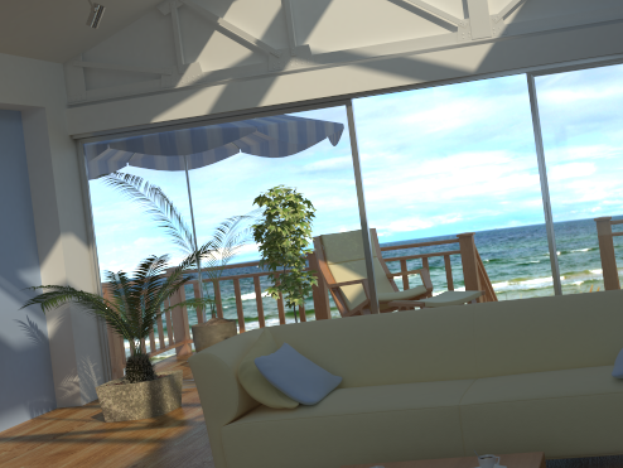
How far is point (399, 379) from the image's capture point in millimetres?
5454

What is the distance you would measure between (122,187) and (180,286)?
0.89 m

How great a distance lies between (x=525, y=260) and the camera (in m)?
14.3

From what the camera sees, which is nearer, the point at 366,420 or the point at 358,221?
the point at 366,420

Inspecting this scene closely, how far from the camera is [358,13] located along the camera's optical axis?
26.2 ft

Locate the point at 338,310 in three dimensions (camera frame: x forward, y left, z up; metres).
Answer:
(8.18, -0.20, -0.56)

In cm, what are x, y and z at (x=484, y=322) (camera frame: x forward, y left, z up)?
(540, -84, -43)

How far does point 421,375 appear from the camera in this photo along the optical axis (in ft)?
17.8

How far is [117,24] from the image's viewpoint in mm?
8351

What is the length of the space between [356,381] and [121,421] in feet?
7.99

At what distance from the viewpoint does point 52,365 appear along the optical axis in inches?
330

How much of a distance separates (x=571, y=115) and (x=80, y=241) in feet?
12.4

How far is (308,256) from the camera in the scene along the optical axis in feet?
27.0

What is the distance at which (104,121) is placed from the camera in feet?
27.8

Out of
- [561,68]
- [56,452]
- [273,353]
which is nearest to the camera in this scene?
[273,353]

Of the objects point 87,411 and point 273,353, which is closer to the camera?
point 273,353

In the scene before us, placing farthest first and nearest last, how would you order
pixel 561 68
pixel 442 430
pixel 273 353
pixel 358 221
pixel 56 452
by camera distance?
pixel 358 221 > pixel 561 68 > pixel 56 452 > pixel 273 353 > pixel 442 430

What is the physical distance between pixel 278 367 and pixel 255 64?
3.57 m

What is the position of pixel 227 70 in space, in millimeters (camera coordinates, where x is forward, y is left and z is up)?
(8233, 616, 1209)

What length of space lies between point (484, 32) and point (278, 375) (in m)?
3.58

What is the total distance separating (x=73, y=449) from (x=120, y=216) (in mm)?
2388

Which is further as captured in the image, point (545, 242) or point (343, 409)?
point (545, 242)

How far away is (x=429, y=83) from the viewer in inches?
308
